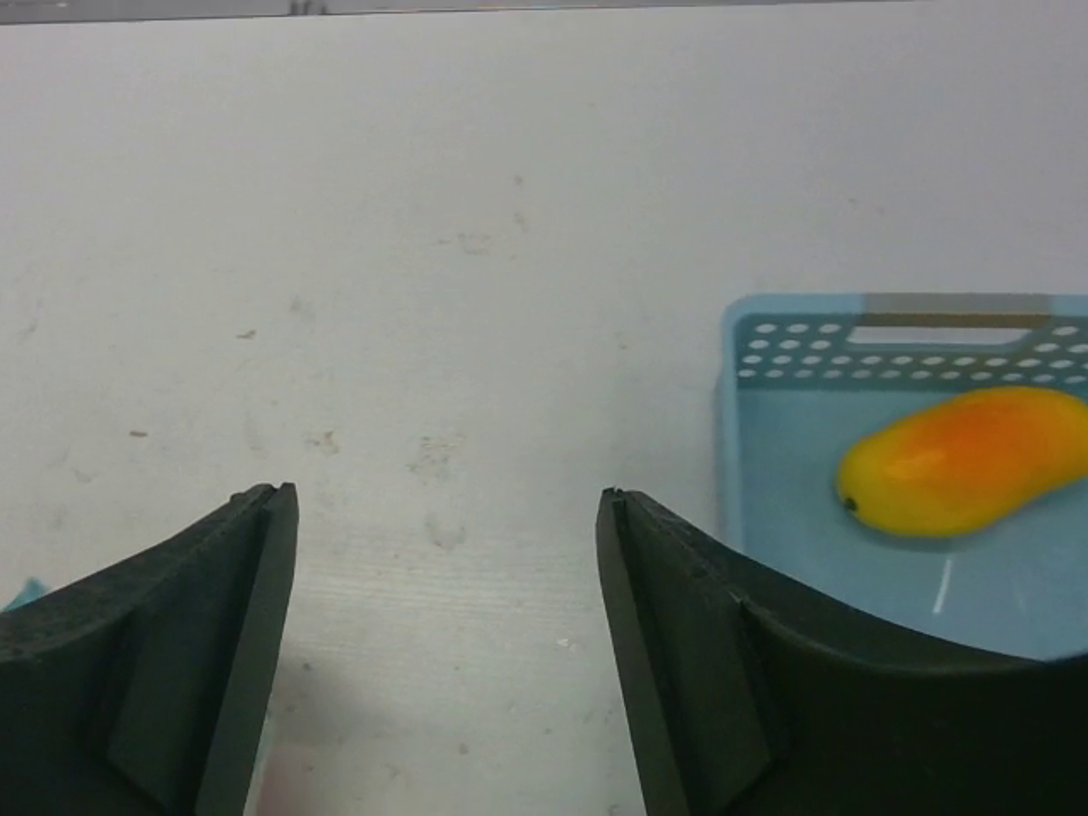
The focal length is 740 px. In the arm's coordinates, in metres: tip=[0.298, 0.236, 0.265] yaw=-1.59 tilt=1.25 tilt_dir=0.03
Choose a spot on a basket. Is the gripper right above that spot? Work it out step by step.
Basket: at (934, 311)
Going straight down, the gripper lands at: (529, 621)
Gap right in the picture ≈ 0.195 m
Gap up in the picture ≈ 0.125 m
Picture right, in the arm's axes = (cos(yaw), sin(yaw)) = (cos(-1.59), sin(-1.59)) = (-0.019, -1.000)
Picture up, in the arm's axes = (-sin(yaw), cos(yaw)) = (1.000, -0.019)
Move = gap right · picture right + gap up · picture up = 0.195 · (-0.019, -1.000) + 0.125 · (1.000, -0.019) = (0.121, -0.197) m
Target = tip + move = (0.298, 0.236) + (0.121, -0.197) = (0.419, 0.039) m
Length of the move = √(0.121² + (-0.197)²) = 0.231 m
Lined up (within 0.02 m)? 0.231 ≥ 0.02, so no
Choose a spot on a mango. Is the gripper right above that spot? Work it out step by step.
Mango: at (978, 459)
Going straight down, the gripper lands at: (529, 621)
Gap right in the picture ≈ 0.212 m
Gap up in the picture ≈ 0.062 m
Picture right, in the arm's axes = (cos(yaw), sin(yaw)) = (cos(-1.59), sin(-1.59)) = (-0.019, -1.000)
Picture up, in the arm's axes = (-sin(yaw), cos(yaw)) = (1.000, -0.019)
Move = gap right · picture right + gap up · picture up = 0.212 · (-0.019, -1.000) + 0.062 · (1.000, -0.019) = (0.058, -0.213) m
Target = tip + move = (0.298, 0.236) + (0.058, -0.213) = (0.356, 0.023) m
Length of the move = √(0.058² + (-0.213)²) = 0.221 m
Lined up (within 0.02 m)? 0.221 ≥ 0.02, so no
